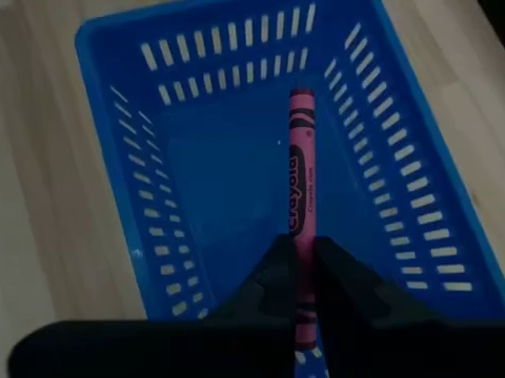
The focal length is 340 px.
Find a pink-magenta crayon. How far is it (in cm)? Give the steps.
Position in the image: (303, 104)
Opposite edges: (302, 89), (303, 349)
Size in the image = sqrt((303 - 302)^2 + (349 - 89)^2) = 260 px
Real size ≈ 7.7 cm
Distance from the camera = focal length * real size / size in the image = 340 * 7.7 / 260 = 10.1 cm
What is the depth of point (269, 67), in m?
0.169
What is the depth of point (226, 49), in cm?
14.8
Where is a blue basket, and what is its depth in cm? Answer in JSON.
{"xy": [195, 63], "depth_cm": 14.9}
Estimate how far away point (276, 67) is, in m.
0.170
